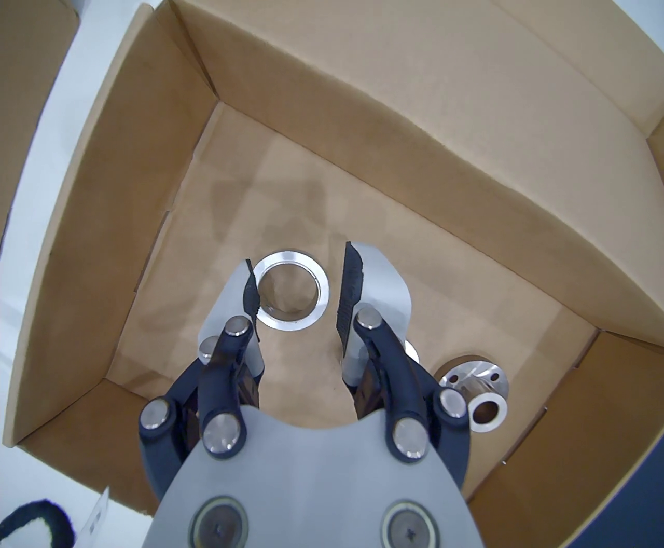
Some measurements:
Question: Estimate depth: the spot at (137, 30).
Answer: 8.1 cm

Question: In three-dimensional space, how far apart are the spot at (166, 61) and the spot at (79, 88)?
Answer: 10.2 cm

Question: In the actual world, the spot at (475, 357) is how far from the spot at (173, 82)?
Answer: 23.4 cm

